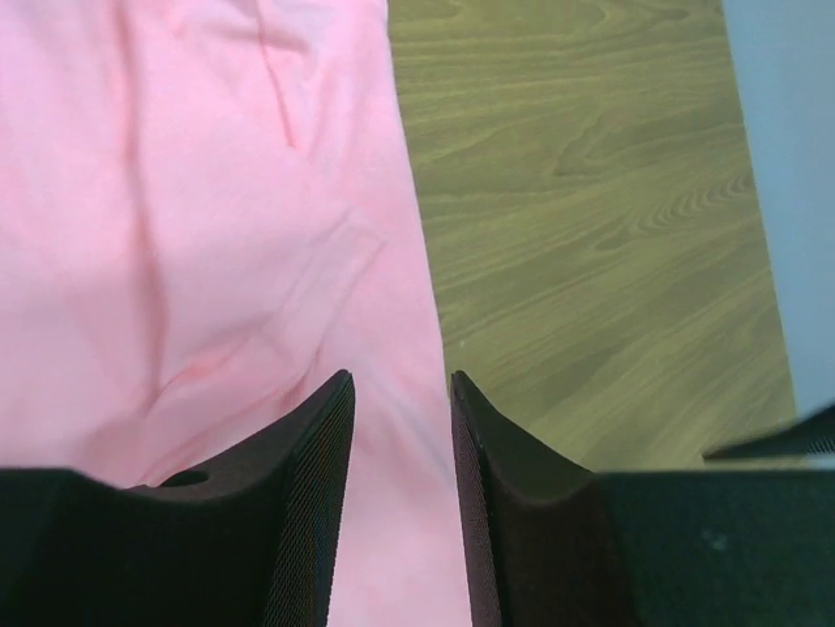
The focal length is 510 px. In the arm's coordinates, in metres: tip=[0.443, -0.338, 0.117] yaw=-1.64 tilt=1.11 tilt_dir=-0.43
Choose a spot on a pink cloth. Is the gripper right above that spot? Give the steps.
Pink cloth: at (196, 196)
Going straight down, the gripper lands at: (285, 376)
Offset right in the image ≈ -0.040 m
Offset up in the image ≈ 0.074 m
Image right, in the arm's axes = (cos(yaw), sin(yaw)) = (cos(-1.64), sin(-1.64)) = (-0.069, -0.998)
Image up, in the arm's axes = (-sin(yaw), cos(yaw)) = (0.998, -0.069)
Move = offset right × image right + offset up × image up = -0.040 × (-0.069, -0.998) + 0.074 × (0.998, -0.069) = (0.077, 0.035) m
Goal = tip + move = (0.443, -0.338) + (0.077, 0.035) = (0.520, -0.303) m
Distance to move = √(0.077² + 0.035²) = 0.085 m
Lined up (within 0.02 m)? 0.085 ≥ 0.02, so no
